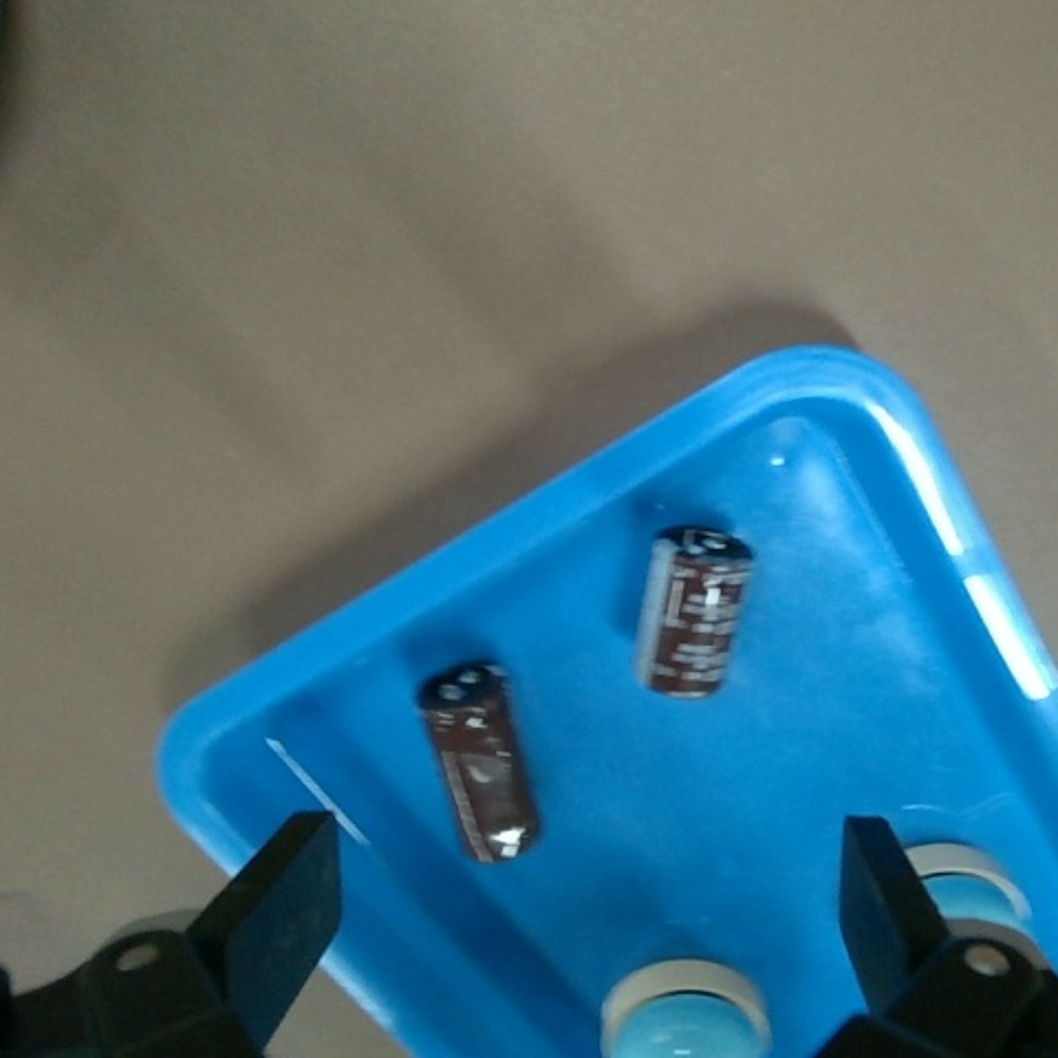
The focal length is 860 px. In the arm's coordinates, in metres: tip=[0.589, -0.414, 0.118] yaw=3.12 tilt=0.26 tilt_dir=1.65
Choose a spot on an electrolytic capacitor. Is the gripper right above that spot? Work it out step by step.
Electrolytic capacitor: at (463, 704)
Spot straight below the gripper: (600, 602)
Offset right in the picture ≈ -0.043 m
Offset up in the picture ≈ -0.022 m
Picture right, in the arm's axes = (cos(yaw), sin(yaw)) = (cos(3.12), sin(3.12)) = (-1.000, 0.022)
Picture up, in the arm's axes = (-sin(yaw), cos(yaw)) = (-0.022, -1.000)
Move = offset right * picture right + offset up * picture up = -0.043 * (-1.000, 0.022) + (-0.022) * (-0.022, -1.000) = (0.043, 0.021) m
New position = tip + move = (0.589, -0.414) + (0.043, 0.021) = (0.632, -0.393) m
Length of the move = sqrt(0.043^2 + 0.021^2) = 0.048 m
Lined up (within 0.02 m)? 0.048 >= 0.02, so no
